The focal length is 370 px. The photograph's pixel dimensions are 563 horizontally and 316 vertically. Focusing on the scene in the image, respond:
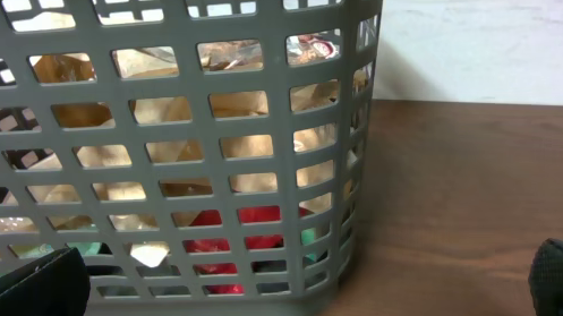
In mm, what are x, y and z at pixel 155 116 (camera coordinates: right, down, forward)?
(-59, -20, 177)

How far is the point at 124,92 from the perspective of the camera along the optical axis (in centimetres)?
15.9

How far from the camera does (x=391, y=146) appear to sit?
1.539ft

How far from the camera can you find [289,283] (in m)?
0.24

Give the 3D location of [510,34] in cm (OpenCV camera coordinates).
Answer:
(32.0, -17.3, 48.0)

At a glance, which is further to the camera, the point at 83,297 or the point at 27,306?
the point at 83,297

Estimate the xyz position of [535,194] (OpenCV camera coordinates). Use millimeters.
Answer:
(263, 38, 360)

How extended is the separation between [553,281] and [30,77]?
19.3cm

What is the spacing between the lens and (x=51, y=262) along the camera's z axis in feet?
0.29

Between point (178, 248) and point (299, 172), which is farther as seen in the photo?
point (178, 248)

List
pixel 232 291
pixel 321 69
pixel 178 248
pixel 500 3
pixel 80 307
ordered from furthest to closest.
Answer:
pixel 500 3 → pixel 232 291 → pixel 178 248 → pixel 321 69 → pixel 80 307

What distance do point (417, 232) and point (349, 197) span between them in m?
0.15

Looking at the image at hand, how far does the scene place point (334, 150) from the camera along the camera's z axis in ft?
0.60

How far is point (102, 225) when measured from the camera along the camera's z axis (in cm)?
20.8

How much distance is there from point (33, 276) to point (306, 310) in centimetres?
21.9

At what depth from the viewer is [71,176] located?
18.7 cm

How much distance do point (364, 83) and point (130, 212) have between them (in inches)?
5.53

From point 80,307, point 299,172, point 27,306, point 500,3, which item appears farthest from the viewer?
point 500,3

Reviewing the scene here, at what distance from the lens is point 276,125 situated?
16.7 cm

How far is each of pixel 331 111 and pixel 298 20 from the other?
0.151 ft

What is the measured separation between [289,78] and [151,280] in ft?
0.53

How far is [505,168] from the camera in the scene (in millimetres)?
403

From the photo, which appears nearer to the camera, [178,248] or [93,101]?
[93,101]
